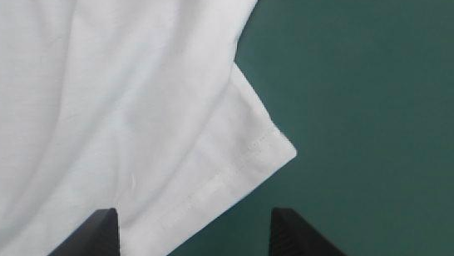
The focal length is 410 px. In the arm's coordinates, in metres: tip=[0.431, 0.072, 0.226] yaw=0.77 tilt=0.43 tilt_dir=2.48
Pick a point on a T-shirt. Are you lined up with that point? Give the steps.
T-shirt: pixel (85, 88)
Where the gripper would land: (201, 195)
Error right in the image ≈ -0.076 m
Error up in the image ≈ 0.067 m
Image right, in the arm's axes = (cos(yaw), sin(yaw)) = (cos(0.77), sin(0.77)) = (0.718, 0.696)
Image up, in the arm's axes = (-sin(yaw), cos(yaw)) = (-0.696, 0.718)
Move = error right × image right + error up × image up = -0.076 × (0.718, 0.696) + 0.067 × (-0.696, 0.718) = (-0.101, -0.005) m
New position = tip + move = (0.431, 0.072) + (-0.101, -0.005) = (0.330, 0.067) m
Length of the move = √((-0.101)² + (-0.005)²) = 0.101 m
Lined up (within 0.02 m)? 0.101 ≥ 0.02, so no
